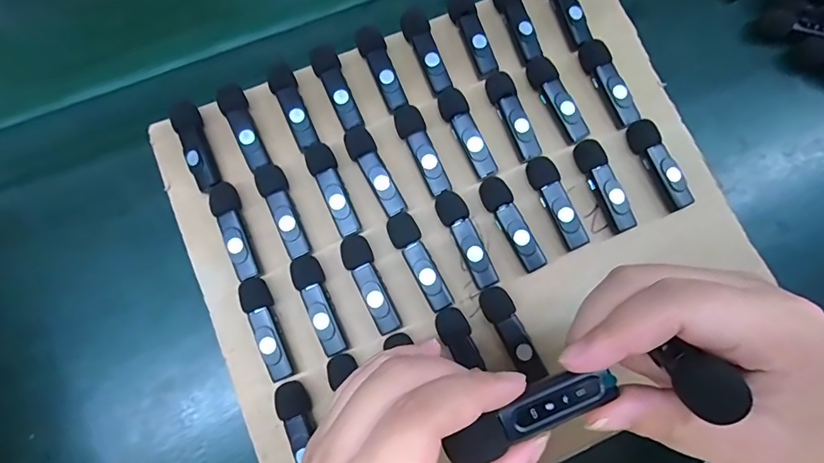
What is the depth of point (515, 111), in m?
0.306
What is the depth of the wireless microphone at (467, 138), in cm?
31.2
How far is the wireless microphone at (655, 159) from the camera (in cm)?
30.7
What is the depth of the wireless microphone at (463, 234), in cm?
29.4
